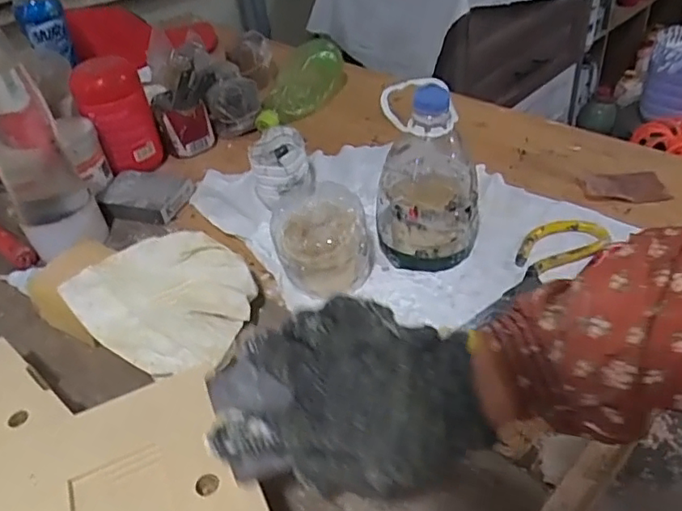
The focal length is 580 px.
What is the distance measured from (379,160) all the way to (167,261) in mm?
307

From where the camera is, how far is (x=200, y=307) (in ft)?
1.645

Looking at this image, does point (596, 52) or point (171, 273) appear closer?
point (171, 273)

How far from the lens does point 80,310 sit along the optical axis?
507mm

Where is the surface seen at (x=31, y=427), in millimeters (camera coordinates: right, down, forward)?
(-222, 124, 417)

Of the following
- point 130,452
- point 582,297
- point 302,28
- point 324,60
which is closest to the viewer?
point 582,297

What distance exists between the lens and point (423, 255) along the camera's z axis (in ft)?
1.827

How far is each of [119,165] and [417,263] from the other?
0.418 metres

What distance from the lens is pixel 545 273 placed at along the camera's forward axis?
1.782ft

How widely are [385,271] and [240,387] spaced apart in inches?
9.92

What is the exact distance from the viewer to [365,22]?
1354 millimetres

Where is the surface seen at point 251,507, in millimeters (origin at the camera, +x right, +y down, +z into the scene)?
(-53, 148, 341)

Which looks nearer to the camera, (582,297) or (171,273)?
(582,297)

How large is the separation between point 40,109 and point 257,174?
22.2 cm

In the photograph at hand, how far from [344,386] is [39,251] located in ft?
1.560

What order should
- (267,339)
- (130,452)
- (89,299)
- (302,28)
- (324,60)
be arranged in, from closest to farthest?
(267,339) < (130,452) < (89,299) < (324,60) < (302,28)

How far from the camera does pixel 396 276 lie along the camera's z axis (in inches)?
22.43

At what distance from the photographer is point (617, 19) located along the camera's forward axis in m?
1.935

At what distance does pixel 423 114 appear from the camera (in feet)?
1.619

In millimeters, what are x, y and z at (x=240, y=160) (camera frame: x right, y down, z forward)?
(-135, -128, 781)

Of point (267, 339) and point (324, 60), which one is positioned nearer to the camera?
point (267, 339)

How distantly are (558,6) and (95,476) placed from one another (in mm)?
1485

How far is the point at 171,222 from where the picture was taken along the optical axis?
0.686m
